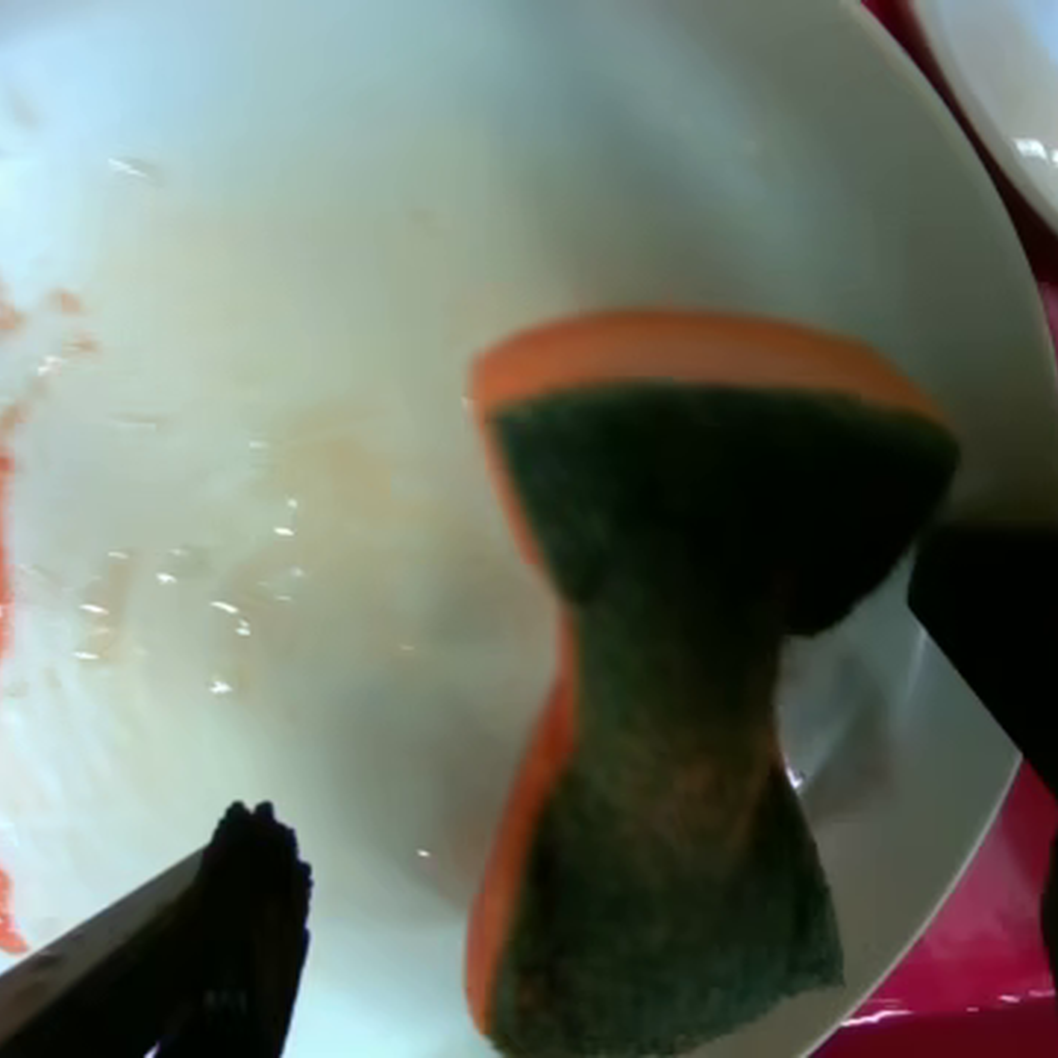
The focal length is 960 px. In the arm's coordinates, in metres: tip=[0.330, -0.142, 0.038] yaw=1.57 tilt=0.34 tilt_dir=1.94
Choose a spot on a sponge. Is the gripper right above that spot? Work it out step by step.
Sponge: at (721, 454)
Where the gripper would land: (621, 778)
Gap right in the picture ≈ 0.010 m
Gap up in the picture ≈ 0.039 m
Picture right, in the arm's axes = (cos(yaw), sin(yaw)) = (cos(1.57), sin(1.57)) = (0.001, 1.000)
Picture up, in the arm's axes = (-sin(yaw), cos(yaw)) = (-1.000, 0.001)
Move = gap right × picture right + gap up × picture up = 0.010 × (0.001, 1.000) + 0.039 × (-1.000, 0.001) = (-0.039, 0.010) m
New position = tip + move = (0.330, -0.142) + (-0.039, 0.010) = (0.291, -0.132) m
Length of the move = √((-0.039)² + 0.010²) = 0.040 m
Lined up (within 0.02 m)? 0.040 ≥ 0.02, so no
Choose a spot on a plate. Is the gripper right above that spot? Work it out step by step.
Plate: at (207, 210)
Where the gripper would land: (621, 778)
Gap right in the picture ≈ -0.038 m
Gap up in the picture ≈ 0.062 m
Picture right, in the arm's axes = (cos(yaw), sin(yaw)) = (cos(1.57), sin(1.57)) = (0.001, 1.000)
Picture up, in the arm's axes = (-sin(yaw), cos(yaw)) = (-1.000, 0.001)
Move = gap right × picture right + gap up × picture up = -0.038 × (0.001, 1.000) + 0.062 × (-1.000, 0.001) = (-0.062, -0.038) m
New position = tip + move = (0.330, -0.142) + (-0.062, -0.038) = (0.268, -0.180) m
Length of the move = √((-0.062)² + (-0.038)²) = 0.073 m
Lined up (within 0.02 m)? 0.073 ≥ 0.02, so no
